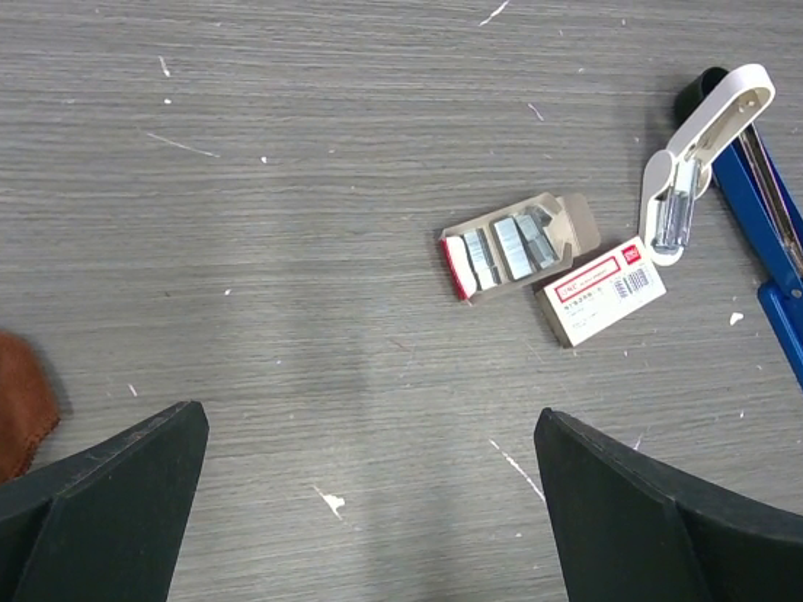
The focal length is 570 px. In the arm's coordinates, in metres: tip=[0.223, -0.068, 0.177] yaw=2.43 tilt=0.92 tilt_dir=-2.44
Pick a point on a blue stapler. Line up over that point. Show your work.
Blue stapler: pixel (802, 298)
Where the gripper would land: (309, 387)
Error right in the image ≈ 0.298 m
Error up in the image ≈ 0.056 m
Image right, in the arm's axes = (cos(yaw), sin(yaw)) = (cos(2.43), sin(2.43)) = (-0.757, 0.653)
Image up, in the arm's axes = (-sin(yaw), cos(yaw)) = (-0.653, -0.757)
Move = error right * image right + error up * image up = 0.298 * (-0.757, 0.653) + 0.056 * (-0.653, -0.757) = (-0.262, 0.152) m
Goal = tip + move = (0.223, -0.068) + (-0.262, 0.152) = (-0.039, 0.084) m
Length of the move = sqrt((-0.262)^2 + 0.152^2) = 0.303 m
Lined up to begin with (within 0.02 m)? 0.303 >= 0.02, so no
